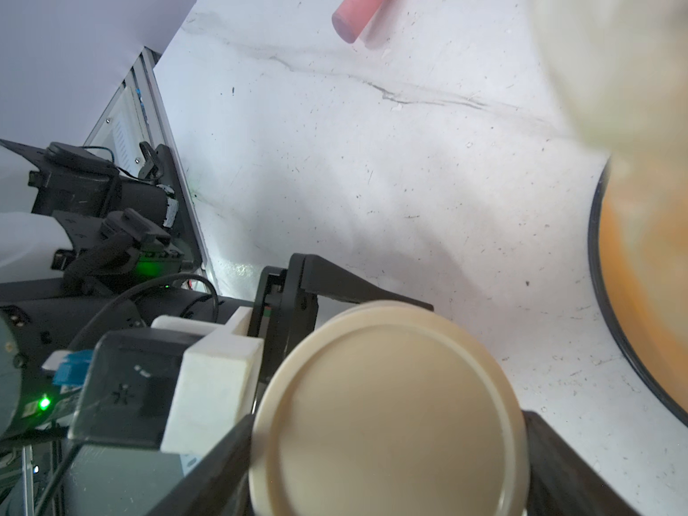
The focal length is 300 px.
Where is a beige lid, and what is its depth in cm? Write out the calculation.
Pixel: (389, 445)
Edges: (256, 417), (522, 417)
Size in the image = 522 - 256 = 266 px
Real size: about 7.4 cm
Distance from the camera = focal length * real size / size in the image = 300 * 7.4 / 266 = 8.3 cm
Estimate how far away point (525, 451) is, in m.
0.082
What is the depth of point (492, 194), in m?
0.215
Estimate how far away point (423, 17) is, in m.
0.257
